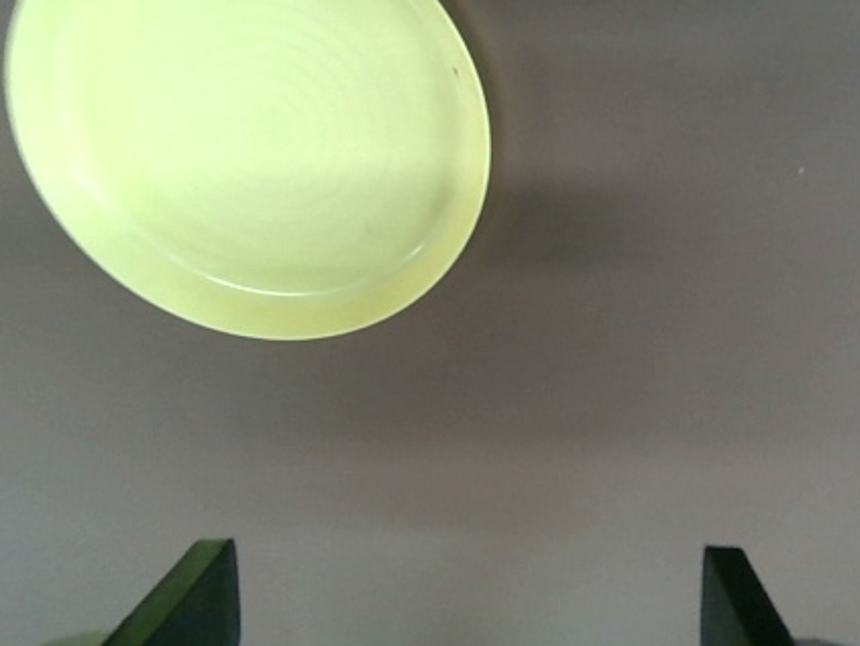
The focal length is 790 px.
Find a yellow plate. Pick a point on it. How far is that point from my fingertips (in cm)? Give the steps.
Where the fingertips would meet: at (477, 561), depth ≈ 16.4 cm
Yellow plate: at (249, 113), depth ≈ 31.7 cm
Forward = object depth − fingertip depth = 31.7 − 16.4 = 15.3 cm
Right of the fingertips ≈ -10.2 cm
Down from the fingertips ≈ -12.5 cm
Total distance = √(forward² + right² + down²) = √(15.3² + (-10.2)² + (-12.5)²) = 22.2 cm
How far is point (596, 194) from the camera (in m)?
0.336
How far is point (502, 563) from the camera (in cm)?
44.5
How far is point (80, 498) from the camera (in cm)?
42.4
